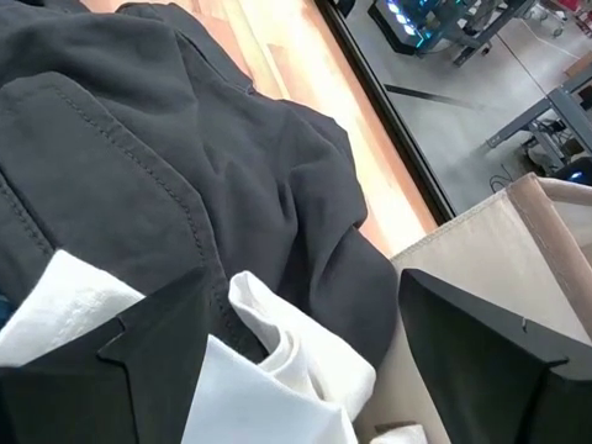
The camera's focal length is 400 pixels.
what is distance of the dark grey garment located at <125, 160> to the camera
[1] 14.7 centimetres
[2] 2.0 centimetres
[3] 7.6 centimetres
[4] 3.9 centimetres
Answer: 1
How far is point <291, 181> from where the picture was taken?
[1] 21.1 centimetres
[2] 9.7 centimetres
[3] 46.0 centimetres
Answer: 1
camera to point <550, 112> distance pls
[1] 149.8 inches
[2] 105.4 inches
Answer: 2
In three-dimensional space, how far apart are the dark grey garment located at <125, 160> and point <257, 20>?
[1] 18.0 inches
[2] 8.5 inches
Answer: 1
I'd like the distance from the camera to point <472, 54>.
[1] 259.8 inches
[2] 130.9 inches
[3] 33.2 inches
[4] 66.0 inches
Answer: 2
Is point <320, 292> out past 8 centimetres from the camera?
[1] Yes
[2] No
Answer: 1
